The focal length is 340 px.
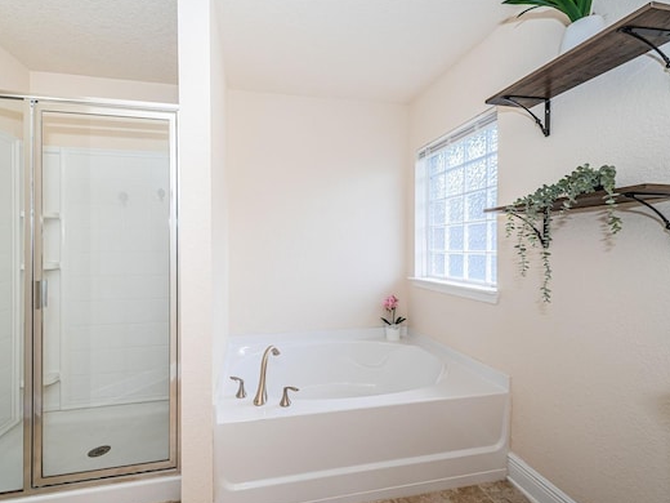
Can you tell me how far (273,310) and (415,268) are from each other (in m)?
1.20

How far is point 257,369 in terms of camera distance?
235cm

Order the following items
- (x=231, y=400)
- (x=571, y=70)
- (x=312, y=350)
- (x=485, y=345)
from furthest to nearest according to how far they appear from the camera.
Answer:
(x=312, y=350) > (x=485, y=345) > (x=231, y=400) > (x=571, y=70)

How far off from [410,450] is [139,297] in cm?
172

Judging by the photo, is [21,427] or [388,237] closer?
[21,427]

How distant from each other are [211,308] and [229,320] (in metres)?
1.16

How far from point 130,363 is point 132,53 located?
6.55 feet

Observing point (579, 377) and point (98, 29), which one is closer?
point (579, 377)

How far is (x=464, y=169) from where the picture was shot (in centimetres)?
237

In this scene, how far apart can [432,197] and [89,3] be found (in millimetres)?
2474

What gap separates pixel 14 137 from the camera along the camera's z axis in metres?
1.55

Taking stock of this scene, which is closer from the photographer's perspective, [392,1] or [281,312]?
[392,1]

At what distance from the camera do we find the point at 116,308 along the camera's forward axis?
1.94 meters

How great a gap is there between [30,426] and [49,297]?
0.63m

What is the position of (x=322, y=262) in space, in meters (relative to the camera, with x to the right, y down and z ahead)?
(-0.11, 0.09, 2.74)

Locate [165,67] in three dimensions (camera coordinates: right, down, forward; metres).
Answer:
(-1.22, -1.31, 2.30)

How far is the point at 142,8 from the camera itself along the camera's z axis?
172cm

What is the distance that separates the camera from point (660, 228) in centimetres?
124

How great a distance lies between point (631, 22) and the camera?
1.09 metres

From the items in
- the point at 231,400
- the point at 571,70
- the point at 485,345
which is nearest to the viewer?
the point at 571,70

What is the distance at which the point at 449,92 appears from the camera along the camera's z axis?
240 centimetres

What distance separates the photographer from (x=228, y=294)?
2501 millimetres

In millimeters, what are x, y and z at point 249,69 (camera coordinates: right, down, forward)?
(-598, -1249, 2267)
